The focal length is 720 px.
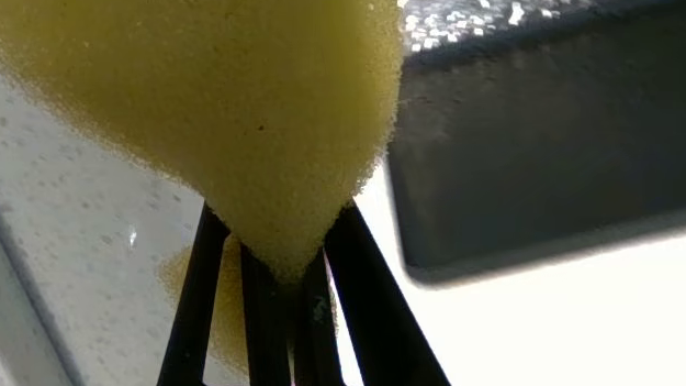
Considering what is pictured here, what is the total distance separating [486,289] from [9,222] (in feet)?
0.689

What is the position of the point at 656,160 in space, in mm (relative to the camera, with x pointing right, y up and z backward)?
(145, 16, -367)

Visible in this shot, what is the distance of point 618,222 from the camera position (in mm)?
334

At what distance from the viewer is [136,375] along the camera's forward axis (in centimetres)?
31.7

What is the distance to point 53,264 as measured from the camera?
28.7 cm

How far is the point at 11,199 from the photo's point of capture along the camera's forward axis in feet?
0.901

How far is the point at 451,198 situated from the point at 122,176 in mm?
164

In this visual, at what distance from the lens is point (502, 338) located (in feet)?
1.147

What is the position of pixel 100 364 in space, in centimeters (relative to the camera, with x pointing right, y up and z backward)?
(-11.0, -7.8, -30.9)

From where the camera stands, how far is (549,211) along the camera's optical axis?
346 millimetres

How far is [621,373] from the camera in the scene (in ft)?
1.223

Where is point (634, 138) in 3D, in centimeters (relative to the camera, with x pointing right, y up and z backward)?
(14.2, 2.7, -38.5)

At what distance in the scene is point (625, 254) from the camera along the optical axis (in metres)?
0.336

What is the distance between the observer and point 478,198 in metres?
0.362

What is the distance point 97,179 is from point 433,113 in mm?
219
